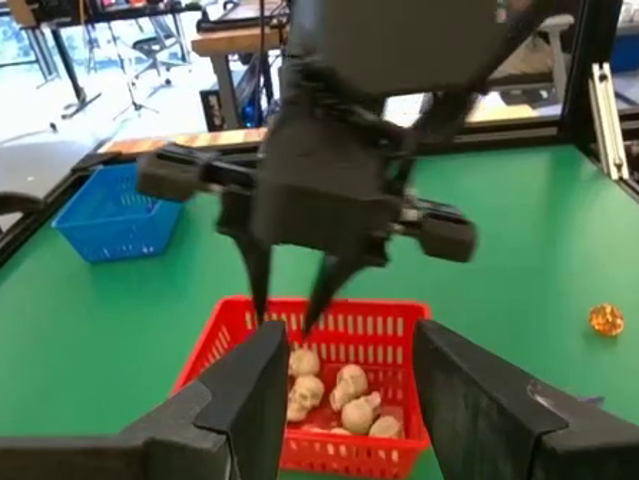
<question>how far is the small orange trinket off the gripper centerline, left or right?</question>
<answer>Right by 21.2 cm.</answer>
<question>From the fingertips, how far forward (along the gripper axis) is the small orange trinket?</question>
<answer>21.2 cm.</answer>
